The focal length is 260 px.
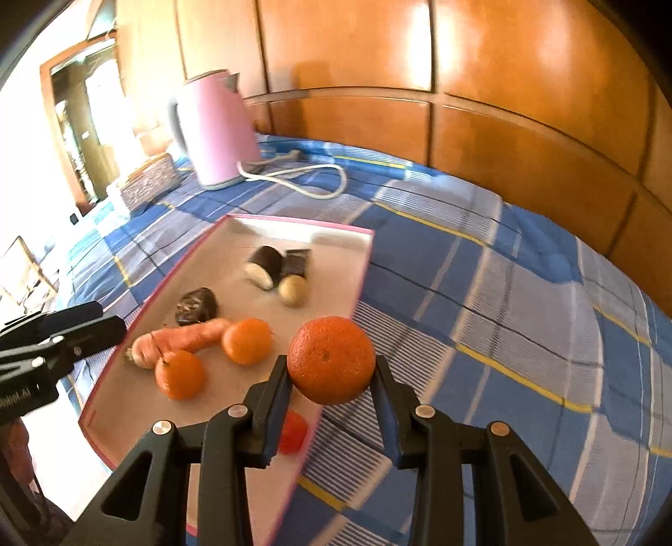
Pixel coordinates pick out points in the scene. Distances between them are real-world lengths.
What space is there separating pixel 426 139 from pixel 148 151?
4.515 feet

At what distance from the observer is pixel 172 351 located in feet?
0.555

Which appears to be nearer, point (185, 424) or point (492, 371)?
point (185, 424)

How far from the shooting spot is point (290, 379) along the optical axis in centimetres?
10.6

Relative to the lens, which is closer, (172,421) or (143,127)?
(172,421)

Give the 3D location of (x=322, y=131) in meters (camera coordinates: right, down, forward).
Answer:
(-0.017, -0.339, 0.466)

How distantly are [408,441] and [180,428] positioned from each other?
0.076 metres

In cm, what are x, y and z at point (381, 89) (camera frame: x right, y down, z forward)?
(9.0, -35.8, 34.4)

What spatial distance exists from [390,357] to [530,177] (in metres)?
0.376

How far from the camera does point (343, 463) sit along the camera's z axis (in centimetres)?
14.3

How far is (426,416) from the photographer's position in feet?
0.243

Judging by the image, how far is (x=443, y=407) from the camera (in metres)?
0.165

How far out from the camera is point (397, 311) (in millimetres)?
229

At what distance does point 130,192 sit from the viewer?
41.4 centimetres

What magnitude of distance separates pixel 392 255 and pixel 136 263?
0.361m

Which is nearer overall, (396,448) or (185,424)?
(396,448)

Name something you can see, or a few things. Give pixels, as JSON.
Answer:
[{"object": "pink-edged tray", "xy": [361, 269]}]

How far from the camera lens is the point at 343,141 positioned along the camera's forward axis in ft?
1.506
